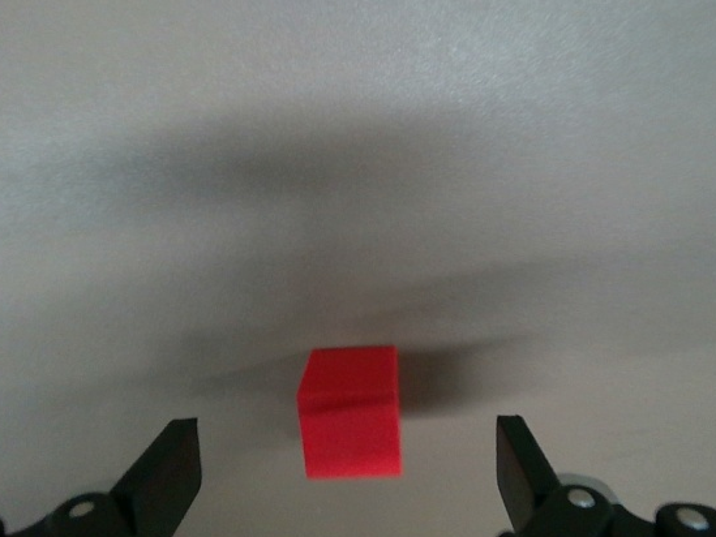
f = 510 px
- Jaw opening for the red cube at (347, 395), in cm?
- roughly 3.4 centimeters
